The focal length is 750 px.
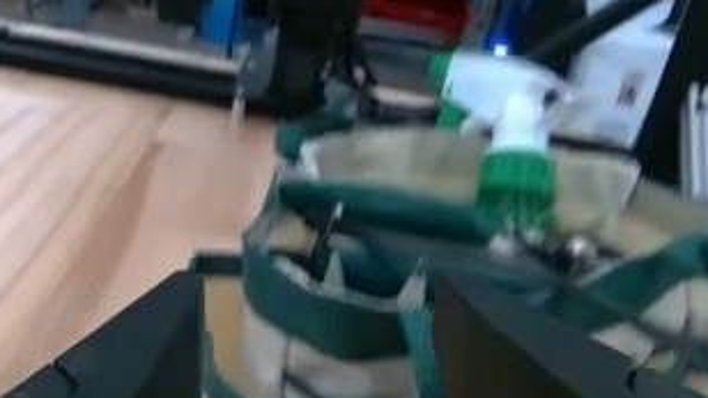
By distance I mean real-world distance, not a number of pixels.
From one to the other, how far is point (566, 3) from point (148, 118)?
3.408 meters

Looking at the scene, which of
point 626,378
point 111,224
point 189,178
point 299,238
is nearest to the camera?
point 626,378

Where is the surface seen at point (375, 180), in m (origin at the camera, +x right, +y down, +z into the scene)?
(0.007, -0.007, 0.295)

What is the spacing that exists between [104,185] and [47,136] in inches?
3.64

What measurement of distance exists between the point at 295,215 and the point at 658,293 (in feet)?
0.343

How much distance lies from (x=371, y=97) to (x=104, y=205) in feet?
1.149

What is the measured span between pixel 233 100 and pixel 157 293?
645mm

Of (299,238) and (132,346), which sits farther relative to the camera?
(299,238)

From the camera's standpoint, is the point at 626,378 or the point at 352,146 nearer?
the point at 626,378

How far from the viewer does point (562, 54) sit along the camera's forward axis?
2.364 feet

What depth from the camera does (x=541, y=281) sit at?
0.190 meters

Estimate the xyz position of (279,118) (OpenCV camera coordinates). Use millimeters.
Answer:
(-75, -79, 721)

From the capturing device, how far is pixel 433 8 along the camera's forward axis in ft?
13.686

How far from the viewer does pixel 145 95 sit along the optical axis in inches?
27.72

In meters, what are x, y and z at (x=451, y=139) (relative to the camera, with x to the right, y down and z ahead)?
(0.040, -0.025, 0.322)

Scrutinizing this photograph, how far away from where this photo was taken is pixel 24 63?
69.6 centimetres

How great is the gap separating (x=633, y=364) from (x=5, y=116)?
60.0 cm

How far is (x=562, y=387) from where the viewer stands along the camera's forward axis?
7.4cm

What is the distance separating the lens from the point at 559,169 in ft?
1.048

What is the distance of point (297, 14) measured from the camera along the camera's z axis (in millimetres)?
696

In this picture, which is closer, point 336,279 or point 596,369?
point 596,369

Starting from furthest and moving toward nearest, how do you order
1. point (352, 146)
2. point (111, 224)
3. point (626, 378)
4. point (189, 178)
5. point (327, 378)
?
point (189, 178) > point (111, 224) > point (352, 146) > point (327, 378) > point (626, 378)

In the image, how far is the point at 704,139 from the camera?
0.705m
